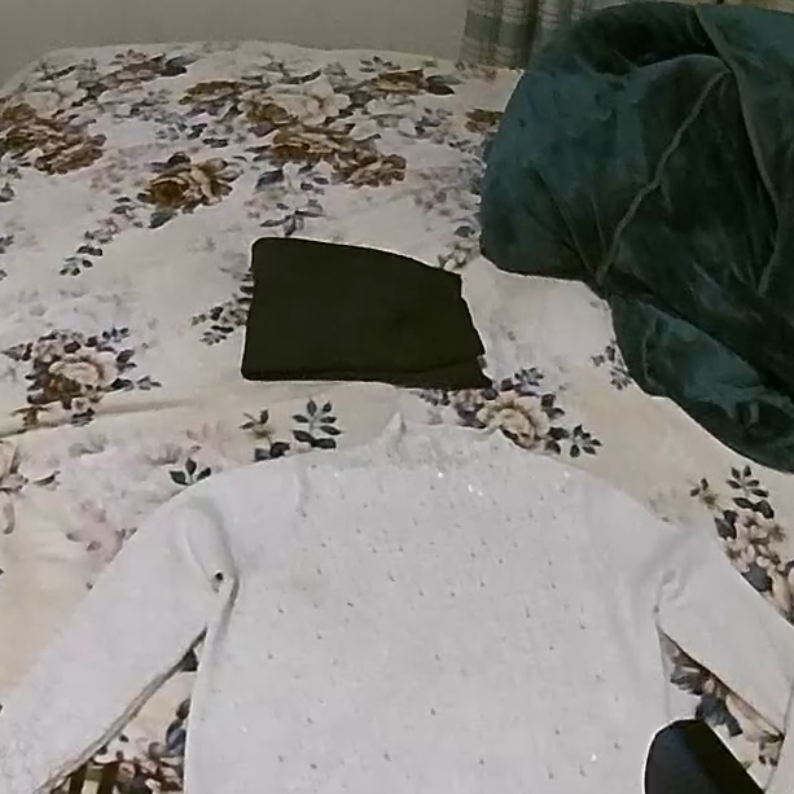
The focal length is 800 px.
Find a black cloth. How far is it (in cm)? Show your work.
Position in the image: (334, 310)
Edges: (250, 308), (470, 318)
Size in pixels = sqrt((470 - 250)^2 + (318 - 308)^2) = 220 px
Physical size ≈ 30.7 cm
Distance from the camera = focal length * physical size / size in pixels = 800 * 30.7 / 220 = 111.6 cm
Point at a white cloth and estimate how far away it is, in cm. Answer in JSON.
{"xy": [428, 626], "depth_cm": 81.9}
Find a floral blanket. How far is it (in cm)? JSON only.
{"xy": [18, 368], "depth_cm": 103.6}
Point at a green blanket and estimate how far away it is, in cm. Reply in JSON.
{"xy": [745, 175], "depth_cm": 101.3}
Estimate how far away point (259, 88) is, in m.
1.50
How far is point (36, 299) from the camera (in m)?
1.12
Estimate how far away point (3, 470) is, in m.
0.93
